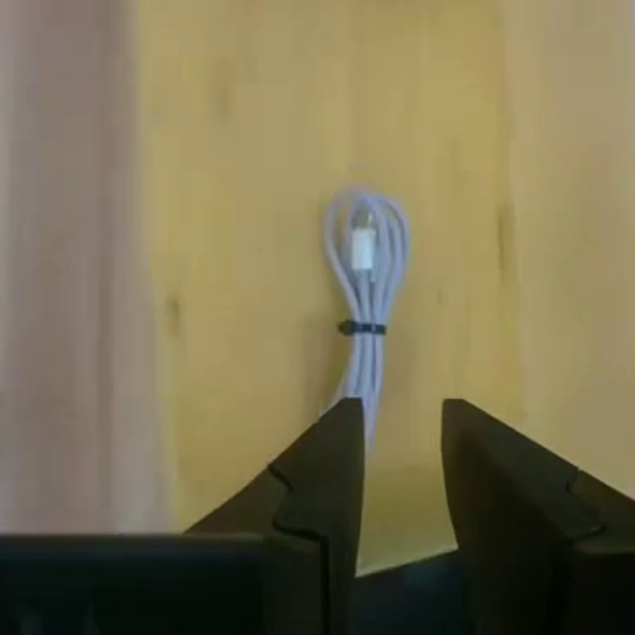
Q: What 3D move, in the hand's own frame, puts the fingertips on the yellow bin at (311, 143)? (in inches) Return JSON. Positive means right and up and forward.
A: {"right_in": -1.1, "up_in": 1.6, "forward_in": 6.2}
